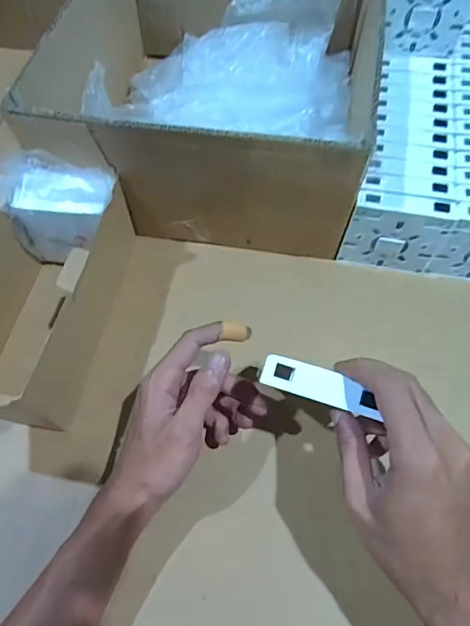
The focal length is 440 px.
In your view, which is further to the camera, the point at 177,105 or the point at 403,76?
the point at 177,105

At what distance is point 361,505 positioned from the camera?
267 mm

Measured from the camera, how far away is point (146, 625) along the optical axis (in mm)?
317

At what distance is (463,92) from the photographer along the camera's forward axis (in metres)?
0.458

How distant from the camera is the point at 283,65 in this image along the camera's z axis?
1.767ft

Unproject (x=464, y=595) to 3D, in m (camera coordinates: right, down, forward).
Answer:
(0.120, 0.148, 0.240)

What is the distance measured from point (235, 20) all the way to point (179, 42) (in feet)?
0.288

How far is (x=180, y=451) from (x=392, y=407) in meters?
0.137

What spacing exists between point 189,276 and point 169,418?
18.7 centimetres

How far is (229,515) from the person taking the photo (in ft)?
1.159

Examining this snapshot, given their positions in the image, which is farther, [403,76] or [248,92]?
[248,92]

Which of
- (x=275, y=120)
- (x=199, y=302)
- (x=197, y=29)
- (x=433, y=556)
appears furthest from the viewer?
(x=197, y=29)

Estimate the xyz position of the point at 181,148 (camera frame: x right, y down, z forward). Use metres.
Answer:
(-0.046, -0.140, 0.374)

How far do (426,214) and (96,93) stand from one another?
362 millimetres

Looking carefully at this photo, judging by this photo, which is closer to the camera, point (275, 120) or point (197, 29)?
point (275, 120)

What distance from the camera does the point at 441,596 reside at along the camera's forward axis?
0.242 metres

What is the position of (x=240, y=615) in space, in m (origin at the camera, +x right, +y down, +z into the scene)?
(0.003, 0.221, 0.326)

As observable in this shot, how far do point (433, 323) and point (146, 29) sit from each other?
0.520 meters

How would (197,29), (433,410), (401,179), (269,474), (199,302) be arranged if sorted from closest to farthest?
(433,410), (269,474), (401,179), (199,302), (197,29)

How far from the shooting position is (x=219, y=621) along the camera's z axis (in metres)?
0.324

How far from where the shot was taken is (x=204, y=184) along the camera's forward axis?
1.345 feet

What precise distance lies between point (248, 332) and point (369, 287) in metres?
0.186

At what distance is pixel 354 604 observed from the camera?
0.393m
